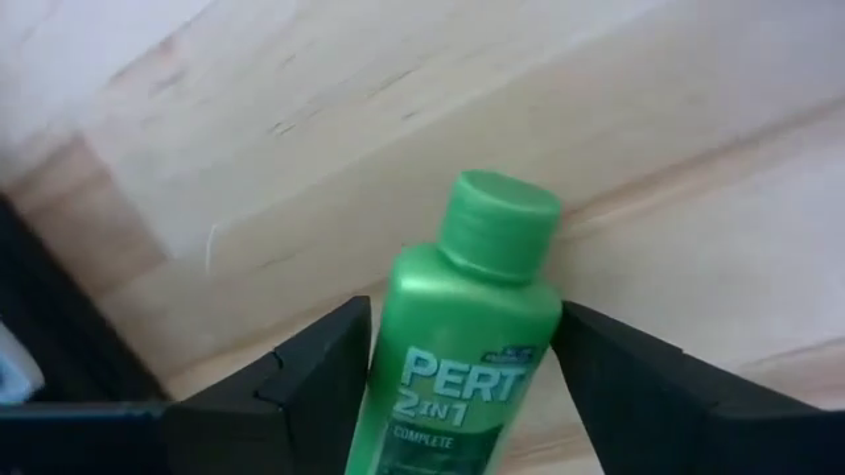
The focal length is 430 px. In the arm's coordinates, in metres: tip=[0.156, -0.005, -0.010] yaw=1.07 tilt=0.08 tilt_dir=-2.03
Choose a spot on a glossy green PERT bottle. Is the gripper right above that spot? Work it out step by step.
Glossy green PERT bottle: at (462, 343)
Where the gripper would land: (465, 316)
Error right in the picture: about -0.001 m
Error up in the picture: about 0.010 m, ignoring height (the point only appears below the landing spot because of the viewpoint)
Picture right, in the arm's axes = (cos(yaw), sin(yaw)) = (cos(1.07), sin(1.07)) = (0.480, 0.877)
Picture up, in the arm's axes = (-sin(yaw), cos(yaw)) = (-0.877, 0.480)
Move = error right * picture right + error up * picture up = -0.001 * (0.480, 0.877) + 0.010 * (-0.877, 0.480) = (-0.009, 0.004) m
Goal = tip + move = (0.156, -0.005) + (-0.009, 0.004) = (0.147, -0.001) m
Length of the move = sqrt((-0.009)^2 + 0.004^2) = 0.010 m
Lined up (within 0.02 m)? 0.010 < 0.02, so yes
